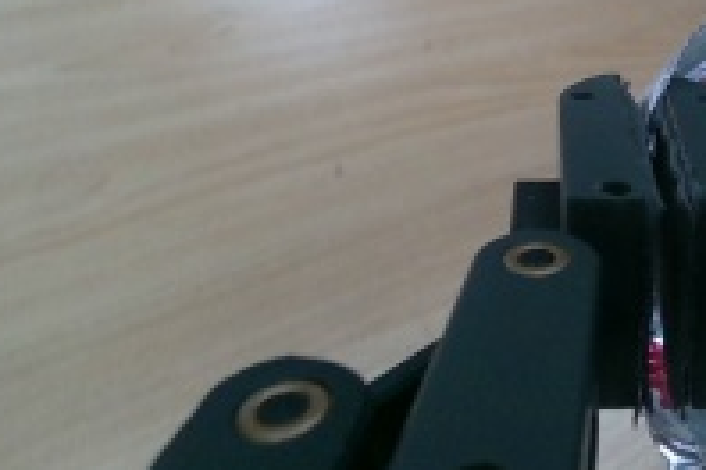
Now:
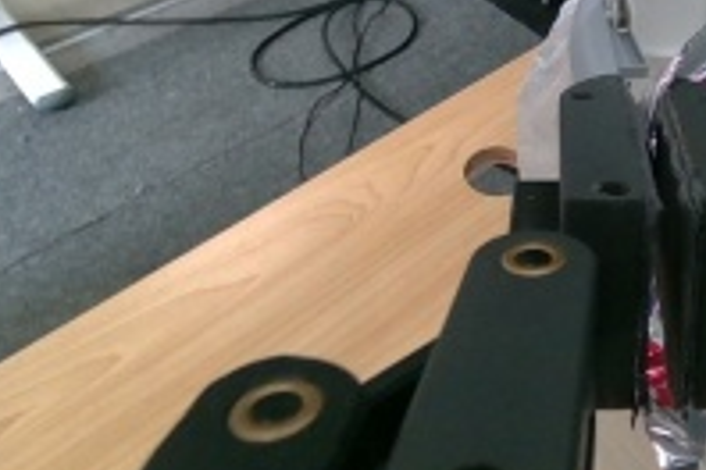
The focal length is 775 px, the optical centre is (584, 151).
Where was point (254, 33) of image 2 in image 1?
out of view
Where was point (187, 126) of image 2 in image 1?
out of view
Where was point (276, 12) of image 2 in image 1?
out of view
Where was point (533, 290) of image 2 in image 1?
on the gripper
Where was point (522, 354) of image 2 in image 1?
on the gripper
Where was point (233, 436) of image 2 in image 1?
on the gripper
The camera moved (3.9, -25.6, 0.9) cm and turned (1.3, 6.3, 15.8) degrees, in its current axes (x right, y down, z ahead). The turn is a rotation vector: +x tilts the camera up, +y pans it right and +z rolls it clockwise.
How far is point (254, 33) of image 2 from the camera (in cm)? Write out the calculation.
Same point in image 1: out of view, so can't triangulate
Depth by eye ≈ 161.3 cm
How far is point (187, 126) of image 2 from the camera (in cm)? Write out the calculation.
Same point in image 1: out of view, so can't triangulate
Depth by eye ≈ 141.2 cm
